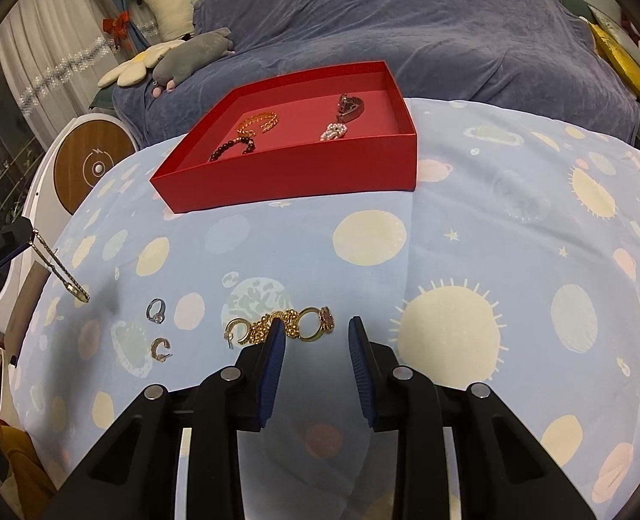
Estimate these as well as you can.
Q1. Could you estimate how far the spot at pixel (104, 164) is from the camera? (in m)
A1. That's 0.777 m.

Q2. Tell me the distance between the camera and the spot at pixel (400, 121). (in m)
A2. Roughly 0.224 m from the viewpoint.

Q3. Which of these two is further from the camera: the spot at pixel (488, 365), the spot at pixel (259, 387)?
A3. It would be the spot at pixel (488, 365).

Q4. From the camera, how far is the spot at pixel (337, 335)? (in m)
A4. It's about 0.141 m away.

